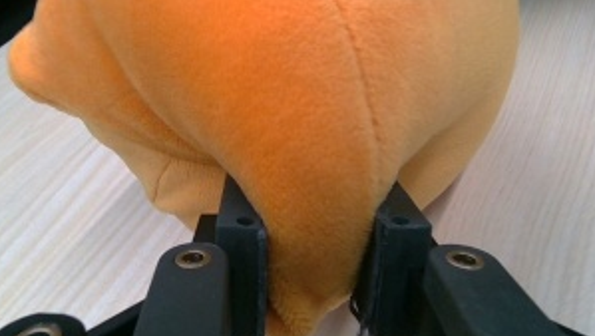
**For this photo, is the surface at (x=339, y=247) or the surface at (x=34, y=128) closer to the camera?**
the surface at (x=339, y=247)

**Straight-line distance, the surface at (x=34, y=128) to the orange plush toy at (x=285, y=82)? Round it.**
25 centimeters

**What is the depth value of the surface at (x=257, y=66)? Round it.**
7 centimeters

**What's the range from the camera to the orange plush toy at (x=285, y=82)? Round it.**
7 centimeters

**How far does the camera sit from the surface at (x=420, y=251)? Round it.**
8 centimeters

